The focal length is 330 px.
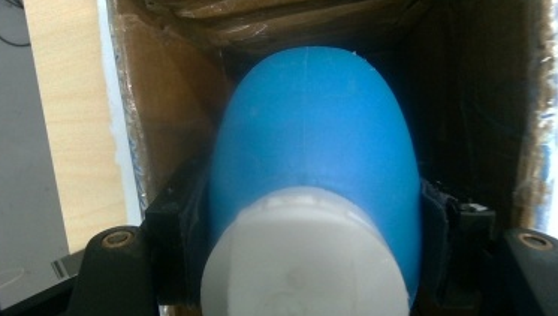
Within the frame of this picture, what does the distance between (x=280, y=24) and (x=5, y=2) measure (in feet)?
4.259

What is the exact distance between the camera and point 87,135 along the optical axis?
294 mm

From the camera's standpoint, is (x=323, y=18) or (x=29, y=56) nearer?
(x=323, y=18)

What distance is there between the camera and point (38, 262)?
3.592ft

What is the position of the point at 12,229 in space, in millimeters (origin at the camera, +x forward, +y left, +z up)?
(1097, 924, -249)

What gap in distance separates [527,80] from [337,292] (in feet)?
0.210

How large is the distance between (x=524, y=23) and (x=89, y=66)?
31.4 cm

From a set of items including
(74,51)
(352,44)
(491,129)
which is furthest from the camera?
(74,51)

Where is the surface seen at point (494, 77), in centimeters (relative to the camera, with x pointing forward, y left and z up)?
(8.5, -5.6, 2.1)

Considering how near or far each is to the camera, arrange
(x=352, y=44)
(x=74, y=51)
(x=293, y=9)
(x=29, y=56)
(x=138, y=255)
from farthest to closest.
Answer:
(x=29, y=56), (x=74, y=51), (x=352, y=44), (x=293, y=9), (x=138, y=255)

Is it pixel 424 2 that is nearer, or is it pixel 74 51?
pixel 424 2

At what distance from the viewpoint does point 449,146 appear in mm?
98

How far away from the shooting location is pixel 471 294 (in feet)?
0.240

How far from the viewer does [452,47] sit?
11.0 cm

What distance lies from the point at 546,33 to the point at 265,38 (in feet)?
0.350

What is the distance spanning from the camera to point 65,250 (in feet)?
3.512

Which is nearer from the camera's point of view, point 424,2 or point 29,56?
point 424,2

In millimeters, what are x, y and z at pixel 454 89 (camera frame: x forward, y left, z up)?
(111, -59, 23)

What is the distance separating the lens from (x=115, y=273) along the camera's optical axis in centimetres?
5.7

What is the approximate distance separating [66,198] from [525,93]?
0.358 metres

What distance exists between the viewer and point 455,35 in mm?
107

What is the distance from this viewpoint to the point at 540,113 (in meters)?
0.071

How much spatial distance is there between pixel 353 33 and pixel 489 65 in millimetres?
84
